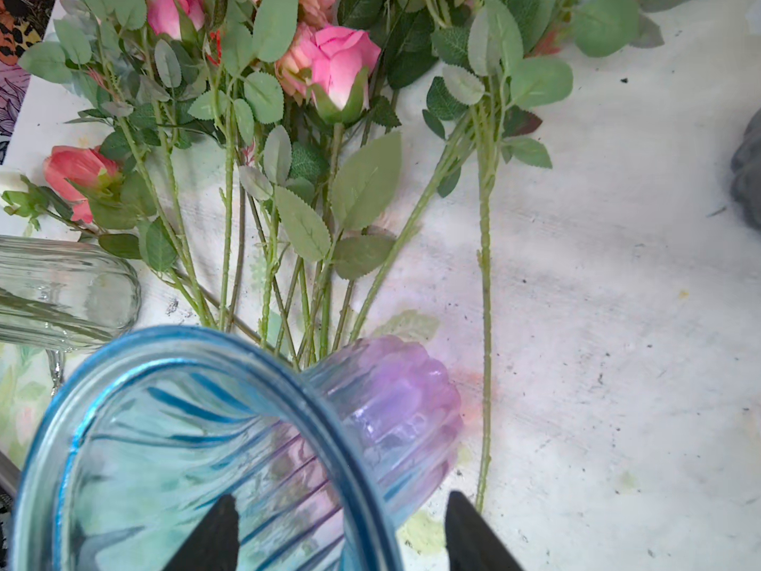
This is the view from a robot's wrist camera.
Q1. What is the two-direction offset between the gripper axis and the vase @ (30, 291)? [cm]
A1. It's 25.9 centimetres to the left and 3.7 centimetres down.

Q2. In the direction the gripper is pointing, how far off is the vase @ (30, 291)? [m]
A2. 0.206 metres along the approach axis.

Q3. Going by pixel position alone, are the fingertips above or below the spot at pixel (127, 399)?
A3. In the photo, the fingertips are below the spot at pixel (127, 399).

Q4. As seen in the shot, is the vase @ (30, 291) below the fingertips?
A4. No.

